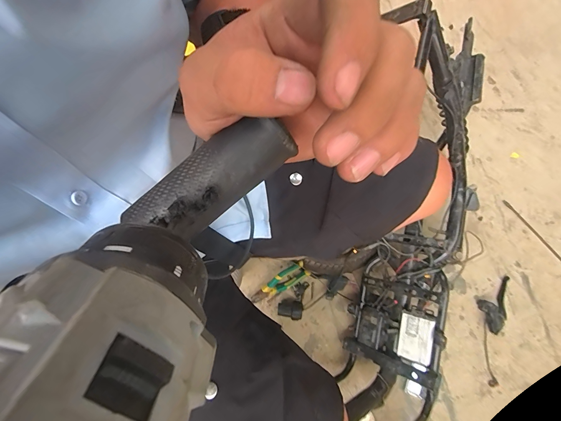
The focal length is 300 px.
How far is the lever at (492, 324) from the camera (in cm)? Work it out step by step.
Edges: (504, 275), (496, 386)
Physical size ≈ 30.9 cm
Size in pixels = √((504 − 496)² + (386 − 275)²) = 111 px
Distance = focal length × physical size ÷ size in pixels = 300 × 30.9 ÷ 111 = 83.5 cm
